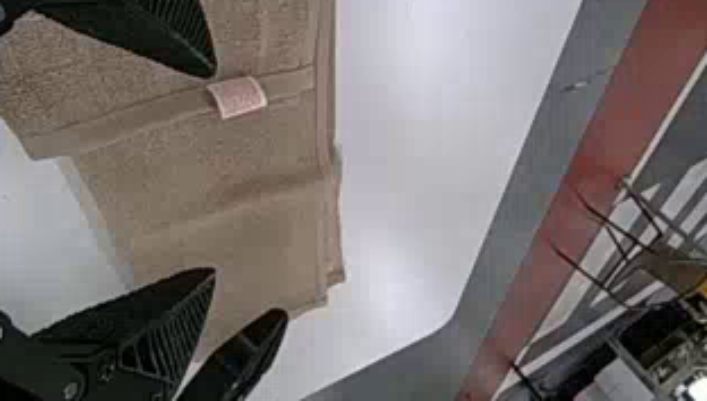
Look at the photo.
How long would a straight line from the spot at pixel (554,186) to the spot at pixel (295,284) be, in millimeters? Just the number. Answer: 2556
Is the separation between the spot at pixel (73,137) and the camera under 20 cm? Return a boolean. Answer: False
